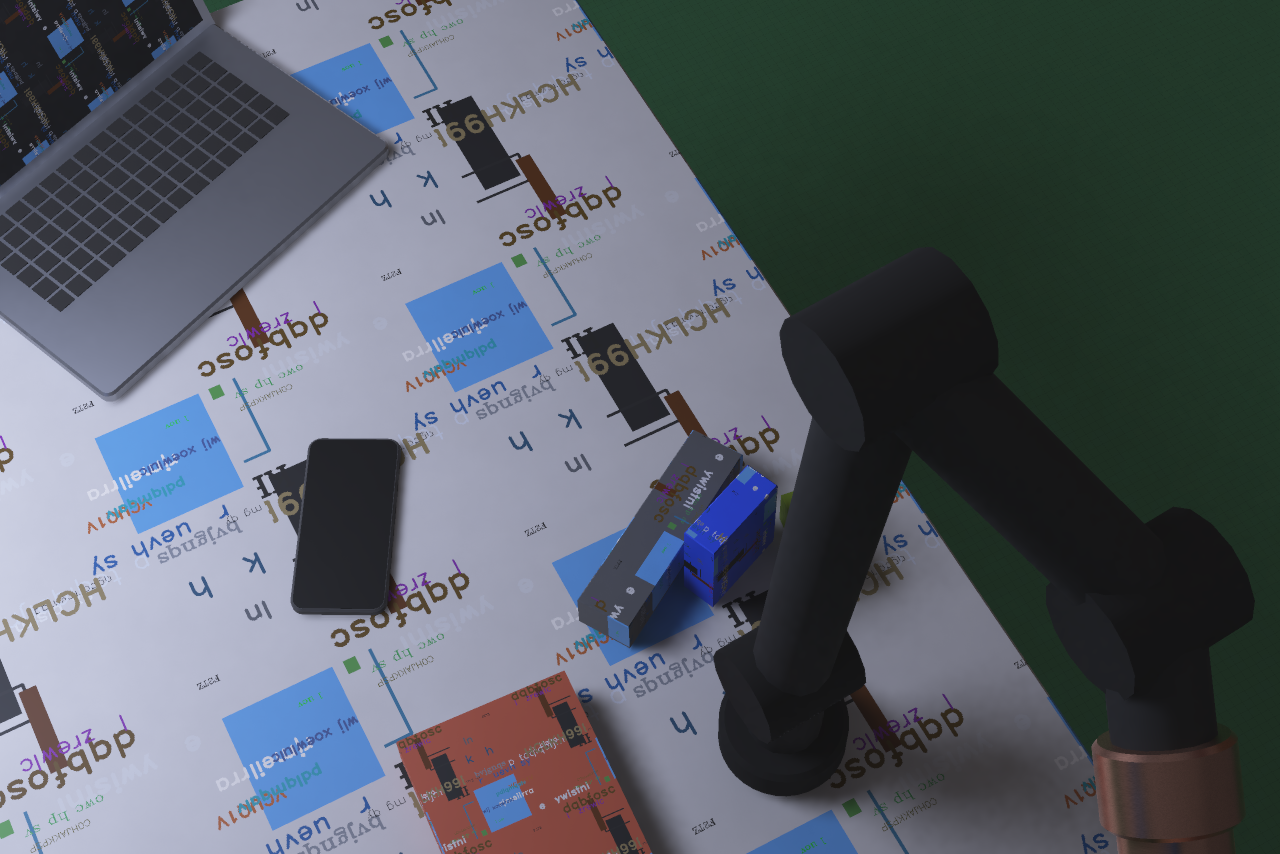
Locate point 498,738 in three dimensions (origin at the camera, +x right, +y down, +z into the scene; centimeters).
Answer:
(-10.0, 22.0, 147.4)

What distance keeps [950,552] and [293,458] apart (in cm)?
51.3

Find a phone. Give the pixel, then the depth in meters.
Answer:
[346, 527], 1.588 meters

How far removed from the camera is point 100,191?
1.75 meters

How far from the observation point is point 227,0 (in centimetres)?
301.8

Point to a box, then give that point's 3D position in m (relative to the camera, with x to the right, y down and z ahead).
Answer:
(656, 540), at (0.012, 0.084, 1.546)

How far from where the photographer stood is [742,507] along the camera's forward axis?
150.2 centimetres

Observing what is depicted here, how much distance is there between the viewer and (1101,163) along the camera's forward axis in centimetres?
284.0

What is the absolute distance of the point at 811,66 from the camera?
2.94 meters

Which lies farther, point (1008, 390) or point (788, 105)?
point (788, 105)

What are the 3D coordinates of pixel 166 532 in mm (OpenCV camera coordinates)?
(-363, 81, 1598)

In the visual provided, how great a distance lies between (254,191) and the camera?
1.75 m

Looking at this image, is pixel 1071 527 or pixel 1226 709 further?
pixel 1226 709

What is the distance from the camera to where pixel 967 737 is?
1.50 meters

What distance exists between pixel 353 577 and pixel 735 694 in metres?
0.33

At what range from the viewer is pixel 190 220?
1734 millimetres

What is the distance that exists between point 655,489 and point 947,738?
283mm

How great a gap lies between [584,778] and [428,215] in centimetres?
53.1

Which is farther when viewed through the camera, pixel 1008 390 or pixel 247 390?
pixel 247 390
